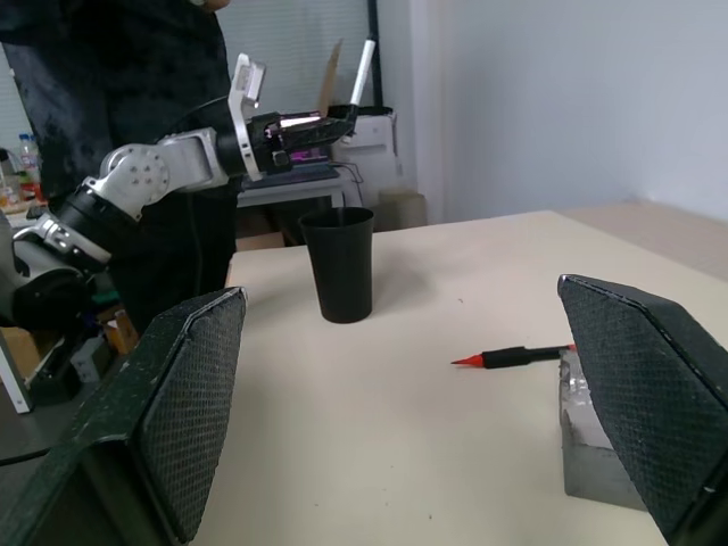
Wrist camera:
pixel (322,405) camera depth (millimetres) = 379
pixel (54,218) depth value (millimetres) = 399
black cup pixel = (344,261)
